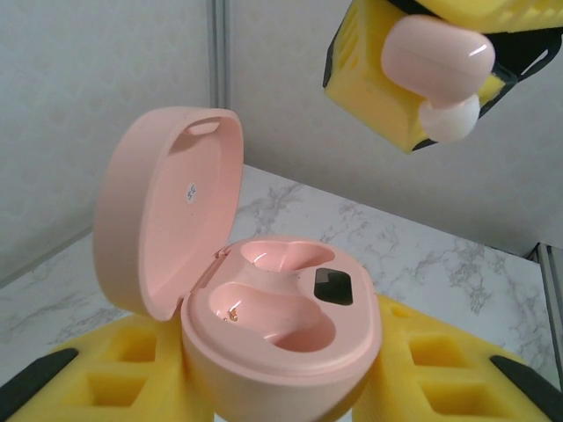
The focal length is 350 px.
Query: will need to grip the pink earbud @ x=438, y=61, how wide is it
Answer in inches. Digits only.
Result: 0.8
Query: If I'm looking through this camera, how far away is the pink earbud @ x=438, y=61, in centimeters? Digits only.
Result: 6.5
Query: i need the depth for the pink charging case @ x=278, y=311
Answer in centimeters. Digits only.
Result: 7.3
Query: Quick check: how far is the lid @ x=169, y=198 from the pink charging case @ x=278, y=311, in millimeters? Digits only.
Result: 33
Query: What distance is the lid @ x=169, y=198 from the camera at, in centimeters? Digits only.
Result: 7.1
